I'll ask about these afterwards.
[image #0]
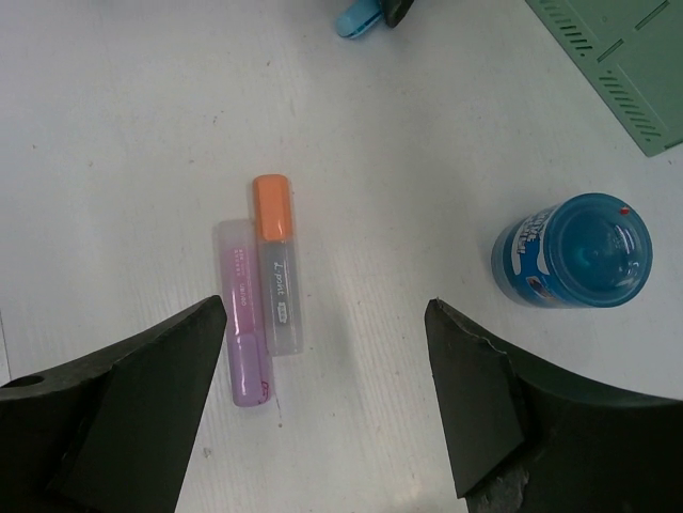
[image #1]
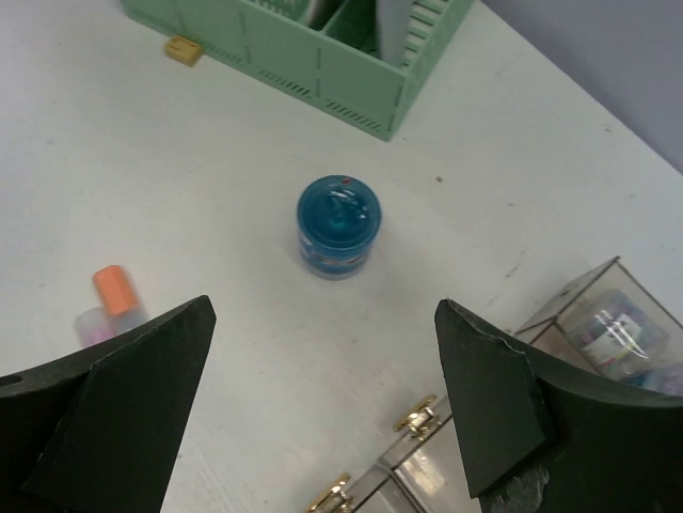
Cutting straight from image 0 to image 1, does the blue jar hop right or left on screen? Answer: left
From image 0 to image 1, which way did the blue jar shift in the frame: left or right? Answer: left
